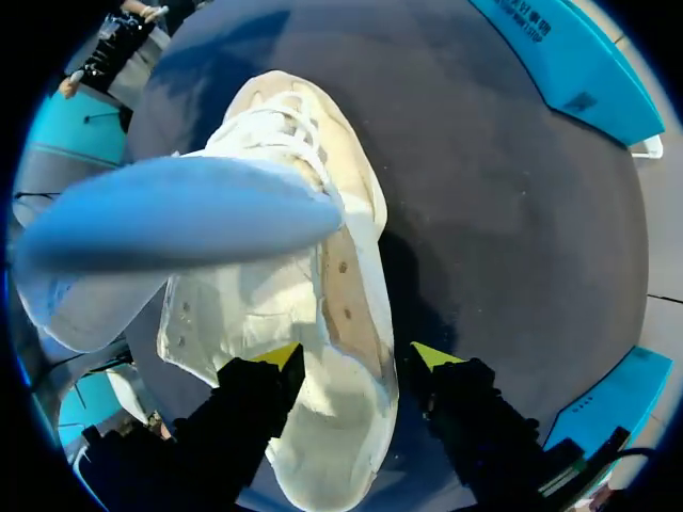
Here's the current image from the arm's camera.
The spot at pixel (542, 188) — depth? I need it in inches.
6.2 in
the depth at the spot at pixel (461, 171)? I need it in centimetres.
16.2 cm
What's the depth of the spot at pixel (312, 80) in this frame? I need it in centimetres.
16.5 cm
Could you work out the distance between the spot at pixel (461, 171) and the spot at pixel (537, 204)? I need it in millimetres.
87 mm
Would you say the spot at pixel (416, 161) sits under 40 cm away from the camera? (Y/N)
Y
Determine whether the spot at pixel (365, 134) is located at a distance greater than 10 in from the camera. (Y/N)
N
